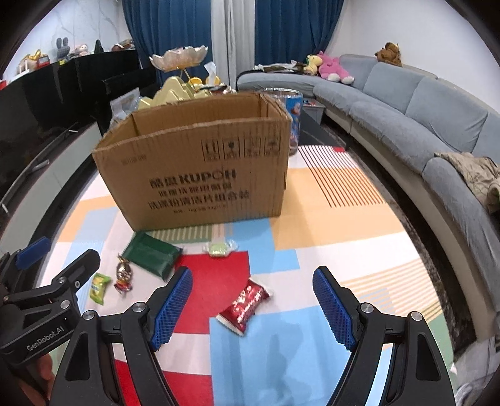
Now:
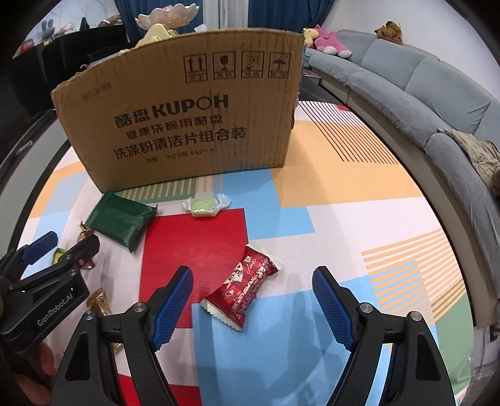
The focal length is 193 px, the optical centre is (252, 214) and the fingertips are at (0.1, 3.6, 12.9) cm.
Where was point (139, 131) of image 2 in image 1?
[169, 192]
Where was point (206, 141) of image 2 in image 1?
[220, 200]
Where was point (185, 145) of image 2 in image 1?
[204, 203]
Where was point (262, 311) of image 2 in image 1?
[258, 323]
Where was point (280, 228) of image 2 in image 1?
[274, 266]
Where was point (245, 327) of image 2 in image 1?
[246, 333]
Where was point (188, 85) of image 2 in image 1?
[206, 162]
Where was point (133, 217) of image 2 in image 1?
[164, 254]
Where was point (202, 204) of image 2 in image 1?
[217, 247]
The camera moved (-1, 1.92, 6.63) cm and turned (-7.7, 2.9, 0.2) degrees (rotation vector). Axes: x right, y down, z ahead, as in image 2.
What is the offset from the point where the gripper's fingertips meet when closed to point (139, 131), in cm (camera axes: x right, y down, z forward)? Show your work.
Match in image 1: (169, 192)
Lens distortion: too large to triangulate
Depth by eye ≈ 14.1 cm
Right of the camera ≈ -10.2 cm
Down from the camera ≈ -7.5 cm
From the fingertips = (right, down, depth) − fingertips = (-10.2, -7.5, 14.1) − (0.1, 3.6, 12.9) = (-10.3, -11.1, 1.2) cm
Would the fingertips close on that exact spot? no
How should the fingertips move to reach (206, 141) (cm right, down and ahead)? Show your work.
Match in image 1: (220, 200)
Lens distortion: too large to triangulate
Depth by eye ≈ 16.9 cm
Right of the camera ≈ -4.4 cm
Down from the camera ≈ -7.0 cm
From the fingertips = (right, down, depth) − fingertips = (-4.4, -7.0, 16.9) − (0.1, 3.6, 12.9) = (-4.5, -10.6, 4.0) cm
Would the fingertips close on that exact spot? no
